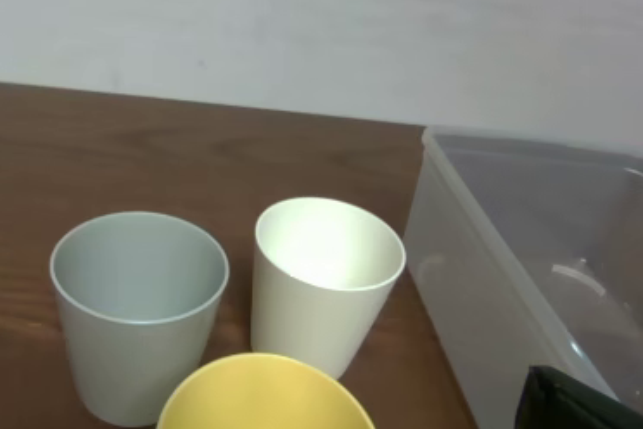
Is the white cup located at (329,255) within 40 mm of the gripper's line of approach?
No.
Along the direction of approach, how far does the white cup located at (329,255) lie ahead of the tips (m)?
0.205 m.
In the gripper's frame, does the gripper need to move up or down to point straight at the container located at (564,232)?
Down.
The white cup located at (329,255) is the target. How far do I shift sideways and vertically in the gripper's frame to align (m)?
Right: 0.051 m / down: 0.097 m.
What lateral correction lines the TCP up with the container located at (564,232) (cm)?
Right: 24.4 cm.
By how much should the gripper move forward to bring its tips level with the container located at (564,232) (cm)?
29.7 cm.
